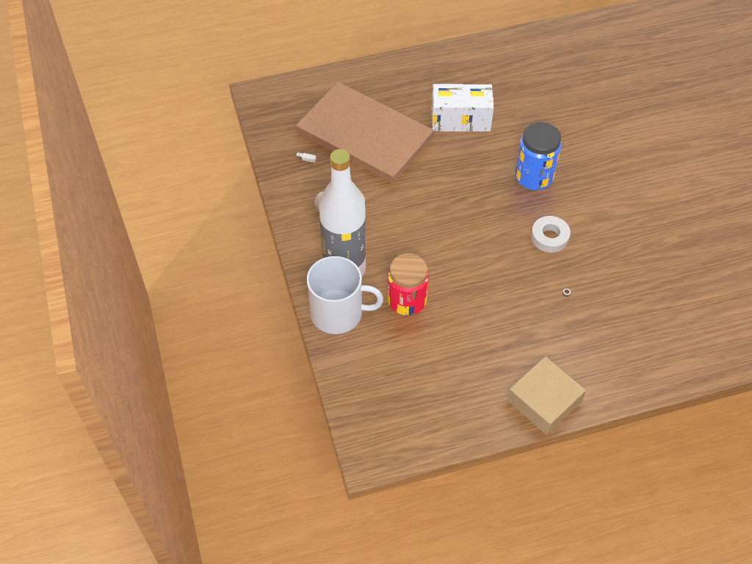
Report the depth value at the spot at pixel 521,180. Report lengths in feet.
6.4

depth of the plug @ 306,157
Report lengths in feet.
6.5

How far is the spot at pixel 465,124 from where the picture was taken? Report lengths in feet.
6.6

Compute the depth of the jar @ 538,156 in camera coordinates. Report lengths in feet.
6.1

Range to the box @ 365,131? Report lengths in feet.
6.6

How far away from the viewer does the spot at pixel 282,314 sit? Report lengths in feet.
8.5

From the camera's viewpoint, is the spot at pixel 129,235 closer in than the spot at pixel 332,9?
yes

